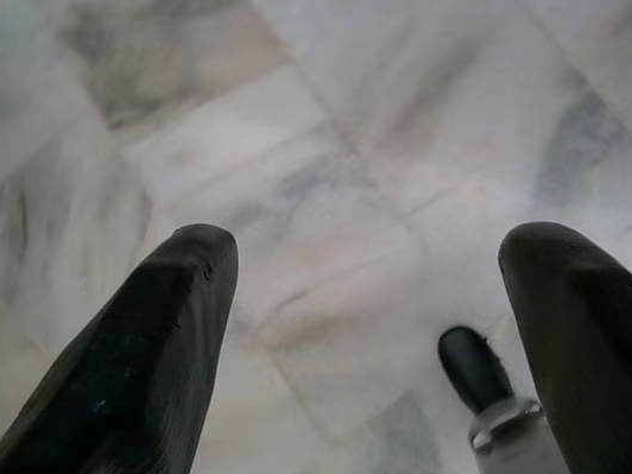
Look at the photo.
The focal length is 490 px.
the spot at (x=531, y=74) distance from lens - 64.0 cm
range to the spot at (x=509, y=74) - 64.5 cm
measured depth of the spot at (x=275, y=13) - 72.5 cm
